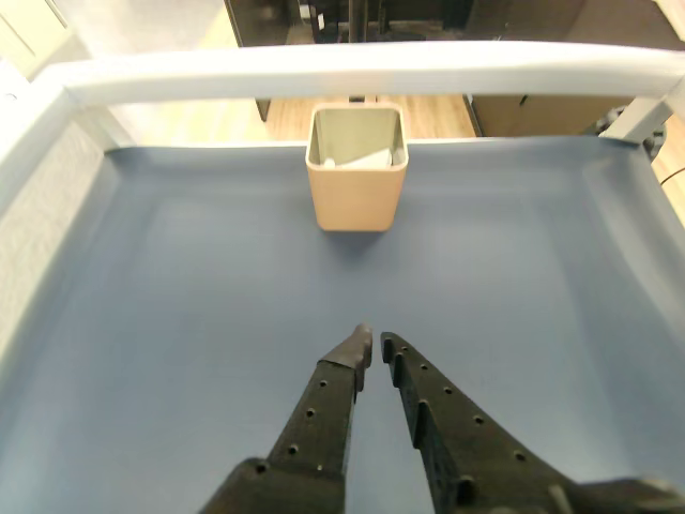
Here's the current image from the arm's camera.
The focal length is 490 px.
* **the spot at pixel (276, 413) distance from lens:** 16 inches.
